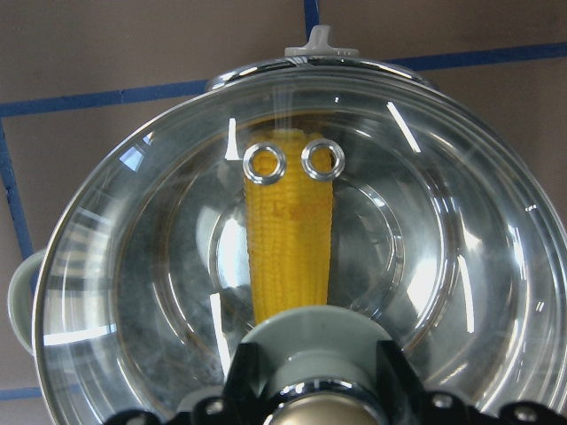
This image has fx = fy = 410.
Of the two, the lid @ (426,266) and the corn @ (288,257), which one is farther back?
the lid
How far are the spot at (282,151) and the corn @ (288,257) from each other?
approx. 58 millimetres
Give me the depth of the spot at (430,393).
approx. 114 millimetres
